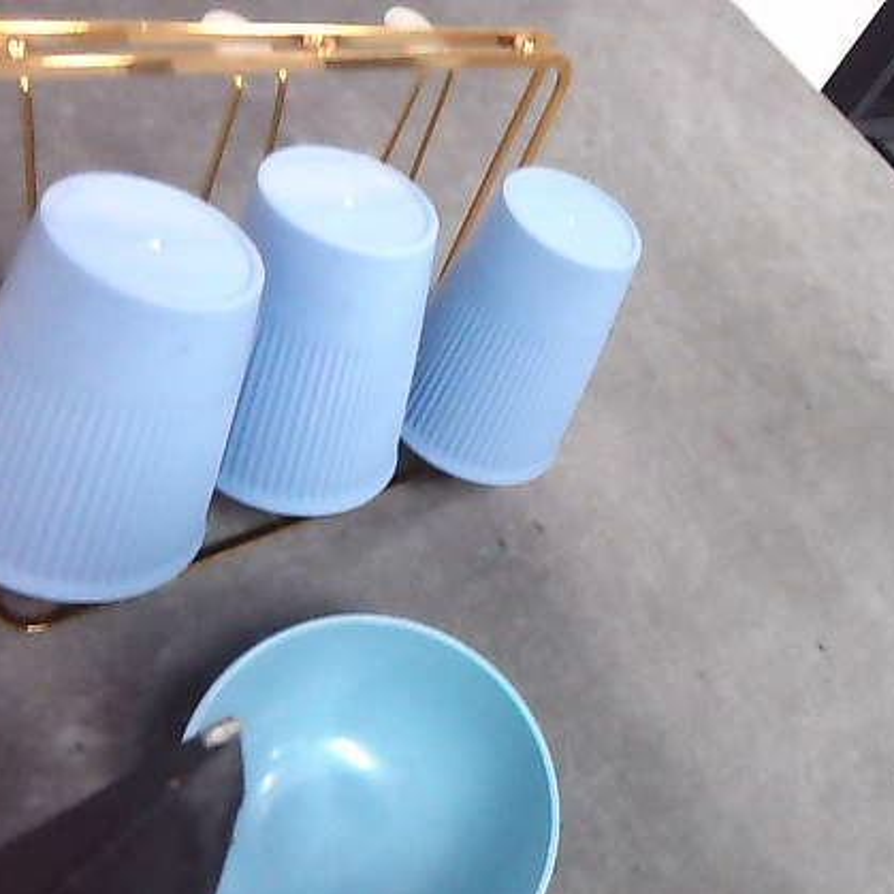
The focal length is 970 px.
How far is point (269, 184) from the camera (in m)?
0.291
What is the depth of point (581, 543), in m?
0.471
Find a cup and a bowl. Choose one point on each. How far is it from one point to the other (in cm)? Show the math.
Cup: pixel (67, 481), depth: about 27.0 cm
Bowl: pixel (389, 863), depth: about 33.1 cm
Difference in the image plane: about 15.0 cm
Depth difference = 33.1 - 27.0 = 6.1 cm
Straight-line distance = sqrt(difference in the image plane^2 + depth difference^2) = sqrt(15.0^2 + 6.1^2) = 16.2 cm
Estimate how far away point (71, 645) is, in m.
0.334
